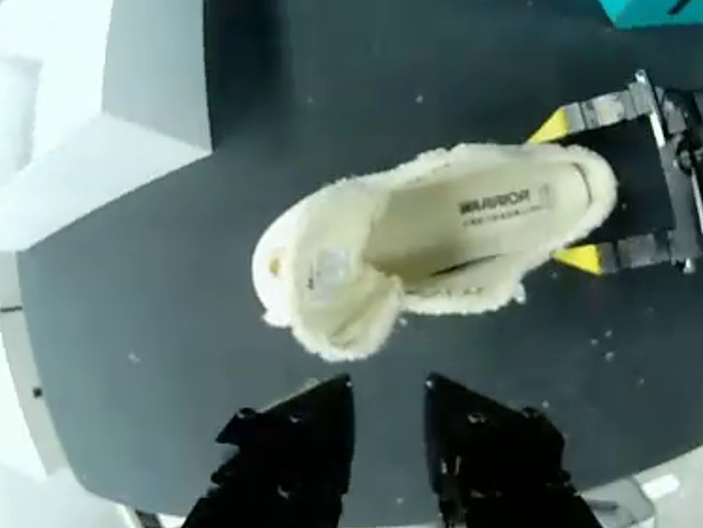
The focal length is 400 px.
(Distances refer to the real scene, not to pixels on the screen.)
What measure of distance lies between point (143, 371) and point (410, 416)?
28.1 cm

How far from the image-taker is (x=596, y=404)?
0.271 meters

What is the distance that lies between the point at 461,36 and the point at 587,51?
111mm

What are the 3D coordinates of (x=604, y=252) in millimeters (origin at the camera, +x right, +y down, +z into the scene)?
(166, -5, 225)

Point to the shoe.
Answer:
(433, 237)

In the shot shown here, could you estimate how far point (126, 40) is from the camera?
22.7 cm

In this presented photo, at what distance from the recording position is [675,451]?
0.251 m

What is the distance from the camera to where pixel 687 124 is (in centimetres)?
15.8

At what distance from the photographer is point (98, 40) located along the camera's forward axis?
208 millimetres

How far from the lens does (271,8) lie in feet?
1.069

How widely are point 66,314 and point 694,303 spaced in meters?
0.677

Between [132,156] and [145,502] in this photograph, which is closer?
[132,156]

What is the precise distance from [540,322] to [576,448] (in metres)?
0.124

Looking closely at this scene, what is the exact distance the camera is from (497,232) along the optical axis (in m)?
0.262

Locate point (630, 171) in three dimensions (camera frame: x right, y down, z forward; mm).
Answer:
(222, -71, 255)

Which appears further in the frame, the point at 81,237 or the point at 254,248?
the point at 81,237

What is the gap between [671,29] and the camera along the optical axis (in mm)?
229

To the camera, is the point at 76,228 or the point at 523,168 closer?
the point at 523,168
